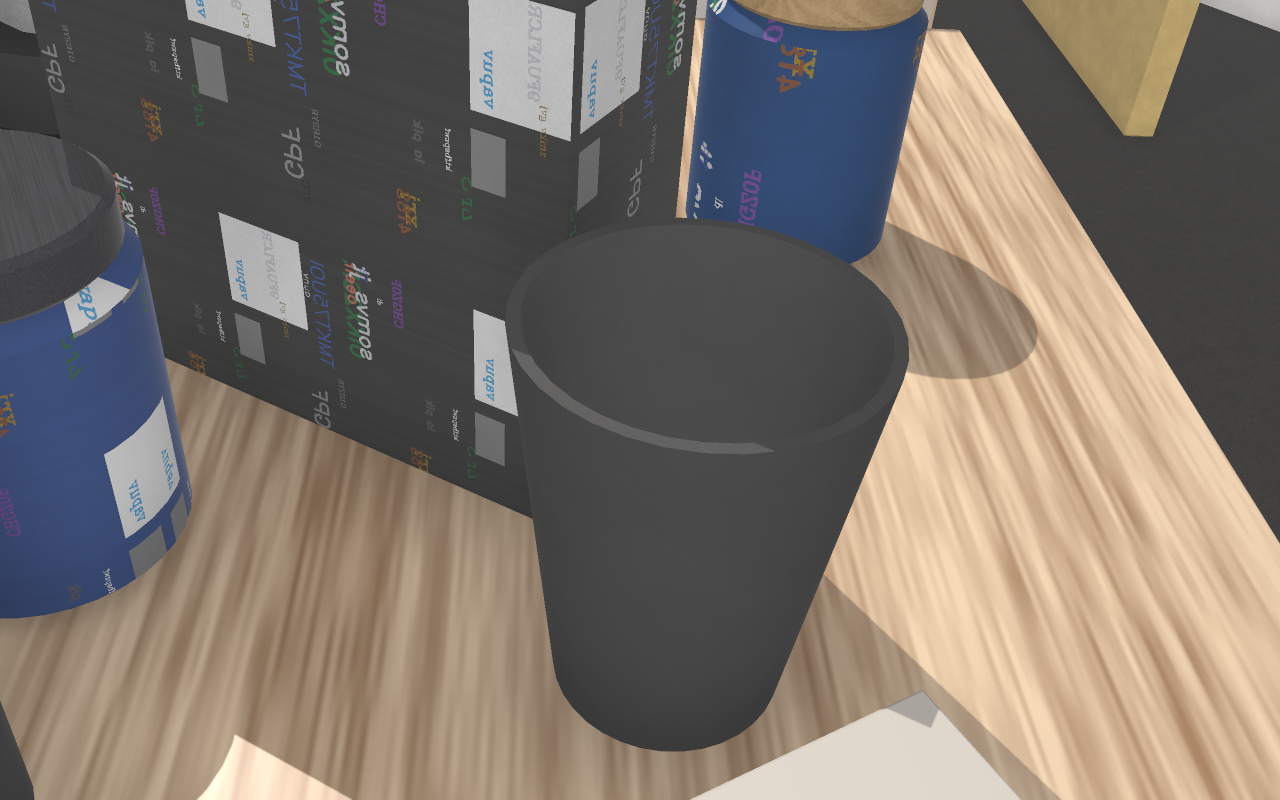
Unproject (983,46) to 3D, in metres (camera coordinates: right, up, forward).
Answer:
(0.816, 0.840, 3.022)

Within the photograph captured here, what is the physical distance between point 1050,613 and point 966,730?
5.1cm

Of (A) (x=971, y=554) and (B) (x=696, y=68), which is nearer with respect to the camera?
(A) (x=971, y=554)

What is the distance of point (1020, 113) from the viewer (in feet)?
9.007

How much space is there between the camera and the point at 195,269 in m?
0.375

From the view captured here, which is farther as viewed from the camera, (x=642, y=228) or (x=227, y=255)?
(x=227, y=255)

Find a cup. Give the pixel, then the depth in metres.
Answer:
(683,523), 0.243 metres

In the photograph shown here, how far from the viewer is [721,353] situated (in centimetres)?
30.8

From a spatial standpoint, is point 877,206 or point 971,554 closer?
point 971,554

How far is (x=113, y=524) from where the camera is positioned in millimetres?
313

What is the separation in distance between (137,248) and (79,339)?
0.033 metres

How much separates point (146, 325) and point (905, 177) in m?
0.338

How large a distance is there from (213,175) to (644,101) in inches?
4.88

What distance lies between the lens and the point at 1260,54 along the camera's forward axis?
3.103 meters

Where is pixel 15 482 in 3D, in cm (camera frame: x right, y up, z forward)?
(-14.2, -1.9, 28.9)

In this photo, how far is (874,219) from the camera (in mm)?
466

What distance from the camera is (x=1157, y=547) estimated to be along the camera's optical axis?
371 millimetres

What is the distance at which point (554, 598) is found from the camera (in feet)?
0.945
